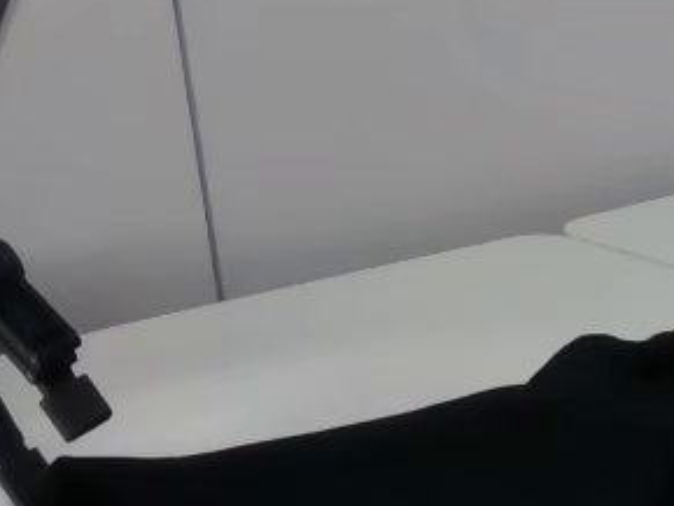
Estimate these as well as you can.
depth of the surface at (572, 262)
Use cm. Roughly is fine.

About 83 centimeters

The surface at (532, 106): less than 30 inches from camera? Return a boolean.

False

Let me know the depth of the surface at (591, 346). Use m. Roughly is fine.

About 0.62 meters

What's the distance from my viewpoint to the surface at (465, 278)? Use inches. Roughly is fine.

About 32 inches

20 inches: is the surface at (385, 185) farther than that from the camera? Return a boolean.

True

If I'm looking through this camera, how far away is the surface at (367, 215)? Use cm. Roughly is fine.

About 92 centimeters

